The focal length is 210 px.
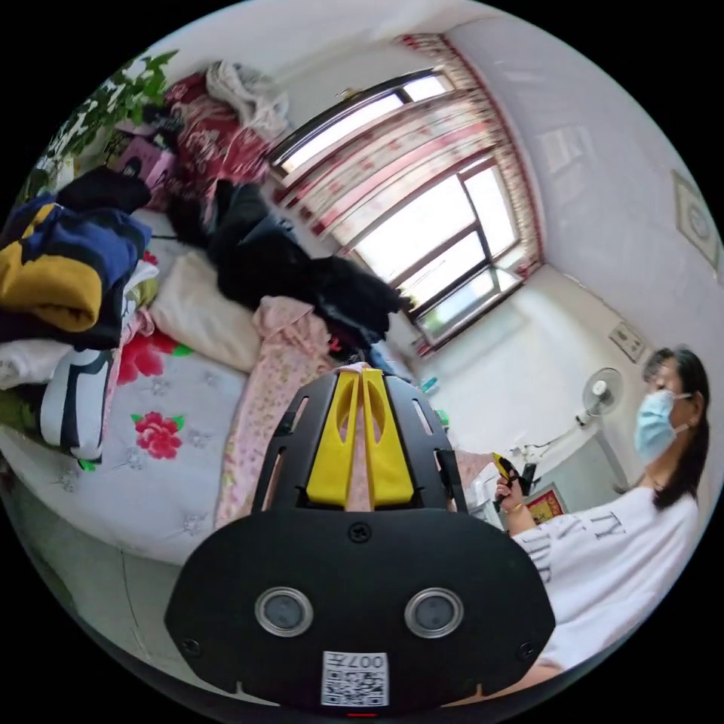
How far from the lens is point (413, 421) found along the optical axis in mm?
87

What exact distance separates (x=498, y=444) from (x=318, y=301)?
6.632 feet

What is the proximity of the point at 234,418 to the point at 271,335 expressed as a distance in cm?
30.0

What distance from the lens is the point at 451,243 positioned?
1.98 metres

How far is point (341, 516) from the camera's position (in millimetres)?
49

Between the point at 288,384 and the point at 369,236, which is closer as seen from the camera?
the point at 288,384

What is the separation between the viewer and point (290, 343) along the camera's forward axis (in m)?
0.68

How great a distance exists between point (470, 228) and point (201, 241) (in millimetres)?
2451

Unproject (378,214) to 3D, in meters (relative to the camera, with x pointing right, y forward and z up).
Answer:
(0.121, 1.458, 1.252)

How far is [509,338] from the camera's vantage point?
6.733ft

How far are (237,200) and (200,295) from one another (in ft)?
1.36

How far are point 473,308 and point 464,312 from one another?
0.13 m

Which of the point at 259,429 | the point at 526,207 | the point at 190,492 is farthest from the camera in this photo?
the point at 526,207

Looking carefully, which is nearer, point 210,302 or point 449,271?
point 210,302

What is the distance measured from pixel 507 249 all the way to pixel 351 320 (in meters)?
2.64

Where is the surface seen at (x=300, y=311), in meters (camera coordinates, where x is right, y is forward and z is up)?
(-0.218, 0.696, 0.196)

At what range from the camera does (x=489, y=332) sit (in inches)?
87.09

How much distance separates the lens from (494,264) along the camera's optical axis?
7.093ft

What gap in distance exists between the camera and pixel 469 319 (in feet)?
7.19

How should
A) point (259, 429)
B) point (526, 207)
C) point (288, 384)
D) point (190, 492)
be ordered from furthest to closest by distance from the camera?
point (526, 207)
point (288, 384)
point (259, 429)
point (190, 492)

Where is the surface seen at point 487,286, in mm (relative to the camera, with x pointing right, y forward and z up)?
(1601, 2363, 1072)

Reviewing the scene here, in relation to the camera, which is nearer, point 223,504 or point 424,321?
point 223,504

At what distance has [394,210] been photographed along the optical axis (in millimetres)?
1444
